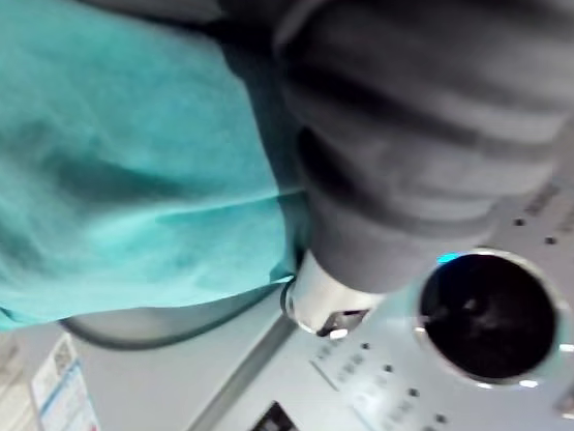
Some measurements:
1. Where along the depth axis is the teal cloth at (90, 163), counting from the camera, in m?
0.08 meters
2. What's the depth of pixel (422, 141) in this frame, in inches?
2 inches
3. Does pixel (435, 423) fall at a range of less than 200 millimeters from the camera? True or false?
true
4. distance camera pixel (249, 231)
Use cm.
9 centimeters
